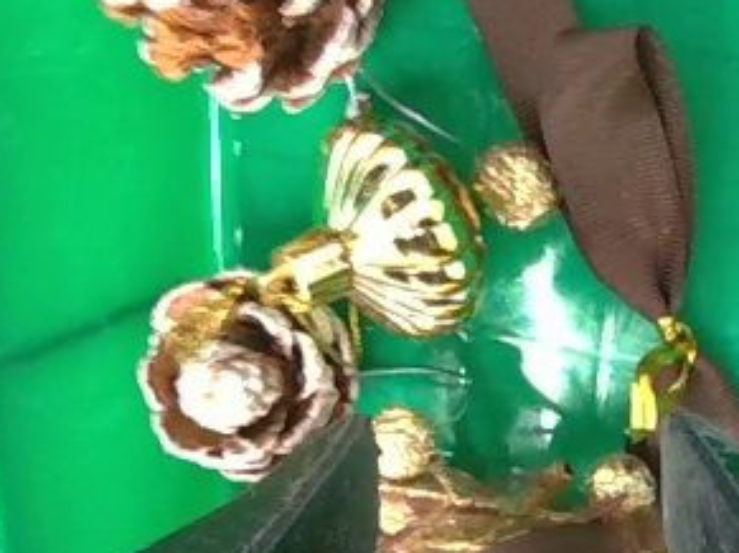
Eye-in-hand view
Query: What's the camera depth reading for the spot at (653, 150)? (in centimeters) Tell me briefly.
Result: About 15.2 cm from the camera.
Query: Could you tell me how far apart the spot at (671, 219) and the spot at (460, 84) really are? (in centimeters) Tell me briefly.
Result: approx 4.5 cm
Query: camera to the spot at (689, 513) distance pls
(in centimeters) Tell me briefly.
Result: Looks like 11.6 cm.
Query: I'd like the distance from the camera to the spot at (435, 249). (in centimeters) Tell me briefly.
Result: It's about 16.0 cm away.
